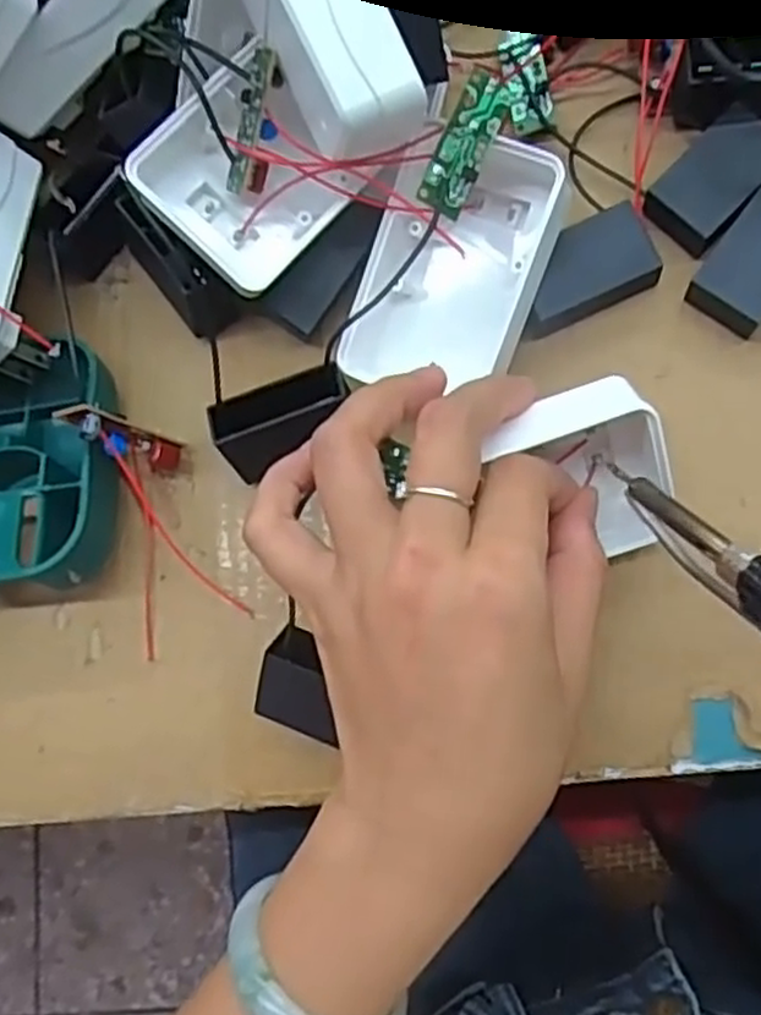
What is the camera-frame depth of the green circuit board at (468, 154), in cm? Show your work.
Opposite edges: (497, 73), (433, 211)
True size across the view ≈ 4.8 cm
Apparent size = √((497 − 433)² + (211 − 73)²) = 152 px
Focal length ≈ 860 px
Distance from the camera = focal length × true size / apparent size = 860 × 4.8 / 152 = 27.2 cm
